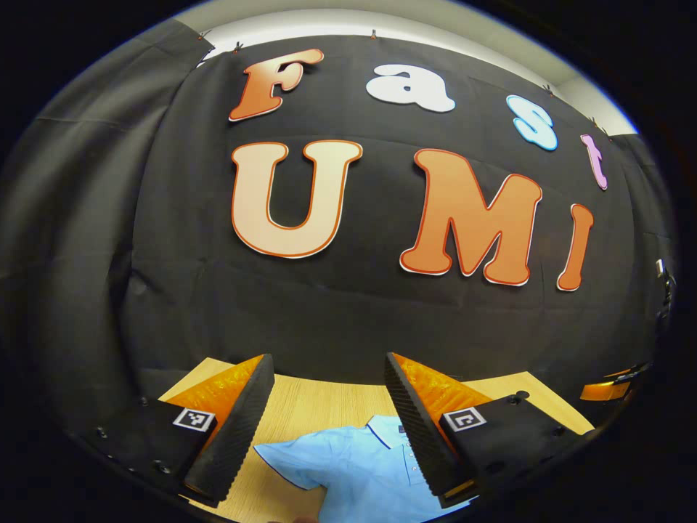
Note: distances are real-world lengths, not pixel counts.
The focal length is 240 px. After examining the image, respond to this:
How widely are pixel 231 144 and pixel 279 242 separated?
35.0cm

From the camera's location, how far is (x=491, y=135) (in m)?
0.42

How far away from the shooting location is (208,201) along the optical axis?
0.51 m

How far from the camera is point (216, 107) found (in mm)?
473

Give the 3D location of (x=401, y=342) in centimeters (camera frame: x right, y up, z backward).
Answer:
(13.8, -23.0, -54.4)

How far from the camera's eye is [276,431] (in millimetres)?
341

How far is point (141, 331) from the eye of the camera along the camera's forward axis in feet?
1.43

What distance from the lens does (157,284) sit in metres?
0.47

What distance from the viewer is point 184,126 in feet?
1.45

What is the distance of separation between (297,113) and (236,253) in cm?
43.9

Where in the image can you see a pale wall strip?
(373, 20)

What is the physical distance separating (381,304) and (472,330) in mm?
267

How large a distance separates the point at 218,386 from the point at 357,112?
0.62 m

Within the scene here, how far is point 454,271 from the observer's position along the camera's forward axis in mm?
502

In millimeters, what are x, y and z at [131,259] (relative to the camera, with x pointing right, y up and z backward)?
(-592, 11, -430)
